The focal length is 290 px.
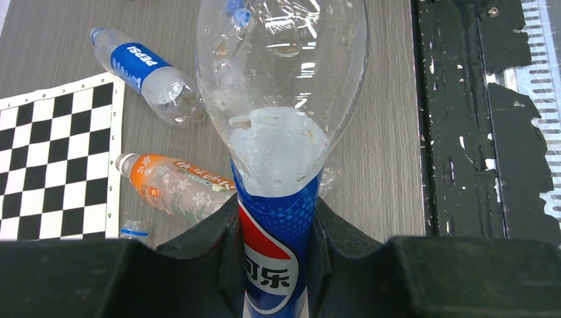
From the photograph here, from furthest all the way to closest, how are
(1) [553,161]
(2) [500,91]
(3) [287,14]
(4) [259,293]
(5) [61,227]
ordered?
(5) [61,227]
(2) [500,91]
(1) [553,161]
(4) [259,293]
(3) [287,14]

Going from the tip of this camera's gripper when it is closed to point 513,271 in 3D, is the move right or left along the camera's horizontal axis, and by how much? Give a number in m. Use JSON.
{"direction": "right", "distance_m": 0.030}

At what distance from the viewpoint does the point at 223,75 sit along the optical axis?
0.084 meters

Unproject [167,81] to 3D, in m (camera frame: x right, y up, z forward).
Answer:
(-0.135, 0.093, 0.339)

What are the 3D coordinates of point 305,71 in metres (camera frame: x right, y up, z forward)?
(0.007, 0.025, 0.081)

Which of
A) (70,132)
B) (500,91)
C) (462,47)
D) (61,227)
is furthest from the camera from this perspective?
(70,132)

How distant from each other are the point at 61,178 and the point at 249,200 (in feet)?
1.474

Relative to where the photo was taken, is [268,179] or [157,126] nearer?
[268,179]

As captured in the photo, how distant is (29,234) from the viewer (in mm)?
404

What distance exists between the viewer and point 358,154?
0.326 metres

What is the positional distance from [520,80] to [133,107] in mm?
482

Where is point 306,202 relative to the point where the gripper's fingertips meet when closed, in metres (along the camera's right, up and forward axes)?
(0.012, 0.005, -0.057)

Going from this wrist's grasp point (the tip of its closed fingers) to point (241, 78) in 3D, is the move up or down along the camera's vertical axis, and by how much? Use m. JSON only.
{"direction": "up", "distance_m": 0.042}

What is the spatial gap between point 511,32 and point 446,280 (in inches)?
15.74

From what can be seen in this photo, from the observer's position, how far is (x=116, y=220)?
377 millimetres

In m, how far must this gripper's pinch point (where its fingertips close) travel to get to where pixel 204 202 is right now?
0.158

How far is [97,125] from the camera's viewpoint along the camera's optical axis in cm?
42.1

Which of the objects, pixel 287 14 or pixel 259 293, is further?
pixel 259 293

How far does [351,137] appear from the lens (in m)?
0.332

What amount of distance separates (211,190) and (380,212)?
7.08 inches

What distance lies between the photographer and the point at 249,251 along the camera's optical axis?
0.333 feet

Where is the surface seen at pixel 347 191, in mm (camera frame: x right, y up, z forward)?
(75, -35, 319)

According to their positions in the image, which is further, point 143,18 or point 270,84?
point 143,18

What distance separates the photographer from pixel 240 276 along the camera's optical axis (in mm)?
100

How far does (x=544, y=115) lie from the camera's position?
0.289 meters

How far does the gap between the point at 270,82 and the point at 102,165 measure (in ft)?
1.341

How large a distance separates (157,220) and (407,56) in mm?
369
